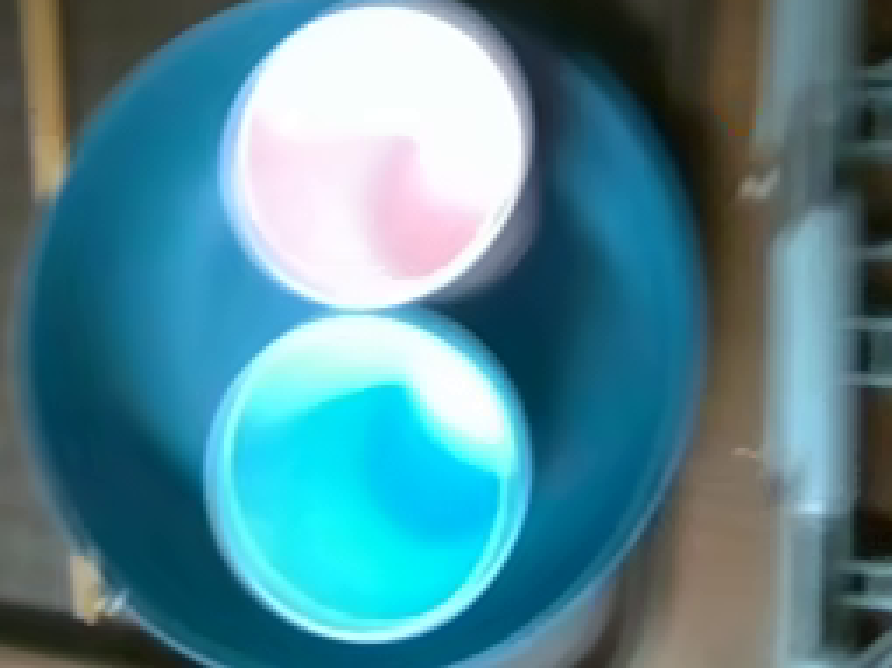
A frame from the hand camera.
Q: Between the round blue plate and the small pink cup, which is nearer the lens?
A: the small pink cup
Q: Grasp planning: width of the small pink cup (centimetres)?
A: 7.9 cm
Q: Determine the distance from the small pink cup at <386, 124> to the round blue plate at <152, 306>. (Unit: centimetres)
A: 11.7 cm
